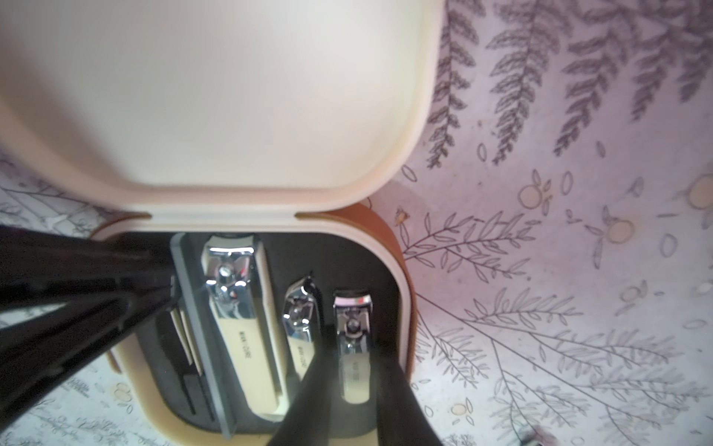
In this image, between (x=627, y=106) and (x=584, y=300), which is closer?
(x=627, y=106)

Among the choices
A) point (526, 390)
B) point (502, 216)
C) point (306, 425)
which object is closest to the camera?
point (306, 425)

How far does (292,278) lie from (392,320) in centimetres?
4.0

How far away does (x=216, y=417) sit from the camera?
112 millimetres

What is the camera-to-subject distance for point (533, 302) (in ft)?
0.317

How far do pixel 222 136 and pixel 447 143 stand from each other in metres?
0.064

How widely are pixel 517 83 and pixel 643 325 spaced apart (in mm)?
104

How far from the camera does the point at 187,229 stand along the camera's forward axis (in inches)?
2.79

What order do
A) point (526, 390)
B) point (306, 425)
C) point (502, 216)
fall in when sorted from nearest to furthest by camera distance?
point (306, 425) → point (502, 216) → point (526, 390)

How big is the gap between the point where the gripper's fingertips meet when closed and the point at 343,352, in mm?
5

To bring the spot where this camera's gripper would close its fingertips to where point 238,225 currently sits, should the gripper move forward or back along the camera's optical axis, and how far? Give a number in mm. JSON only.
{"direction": "back", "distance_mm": 26}

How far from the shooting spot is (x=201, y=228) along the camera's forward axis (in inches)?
2.79

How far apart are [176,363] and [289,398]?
4.9 centimetres

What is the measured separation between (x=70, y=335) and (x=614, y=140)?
16.0 cm

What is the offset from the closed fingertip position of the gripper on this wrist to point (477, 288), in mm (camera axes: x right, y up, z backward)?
(47, 26, -1)

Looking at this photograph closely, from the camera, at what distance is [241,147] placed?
66mm

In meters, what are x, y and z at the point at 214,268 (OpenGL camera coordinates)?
(-0.045, -0.015, -0.082)

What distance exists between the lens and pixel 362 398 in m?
0.106

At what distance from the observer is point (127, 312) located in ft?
0.245

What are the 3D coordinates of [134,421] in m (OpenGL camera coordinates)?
(-0.121, -0.105, -0.139)

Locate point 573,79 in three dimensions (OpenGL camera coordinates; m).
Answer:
(0.062, 0.036, -0.070)

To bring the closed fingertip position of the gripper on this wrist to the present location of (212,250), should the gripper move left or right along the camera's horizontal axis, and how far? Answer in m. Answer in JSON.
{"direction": "left", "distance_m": 0.045}

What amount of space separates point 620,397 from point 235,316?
0.170 m

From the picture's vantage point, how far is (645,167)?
0.077 m

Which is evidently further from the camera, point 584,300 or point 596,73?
point 584,300

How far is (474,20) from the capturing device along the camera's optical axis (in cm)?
6.6

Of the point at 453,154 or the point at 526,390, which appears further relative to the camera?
the point at 526,390
